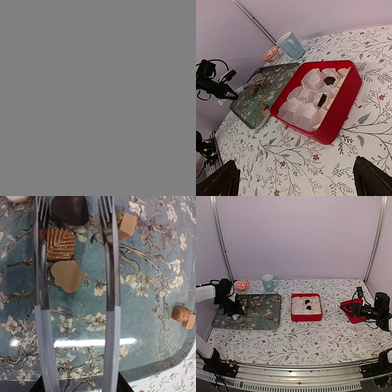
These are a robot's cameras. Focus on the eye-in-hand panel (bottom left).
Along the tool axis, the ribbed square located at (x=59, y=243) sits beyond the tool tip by 59 mm.
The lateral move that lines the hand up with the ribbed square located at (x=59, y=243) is 17 mm to the left.
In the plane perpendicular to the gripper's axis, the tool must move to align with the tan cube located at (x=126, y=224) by 40 mm to the right and 96 mm up.
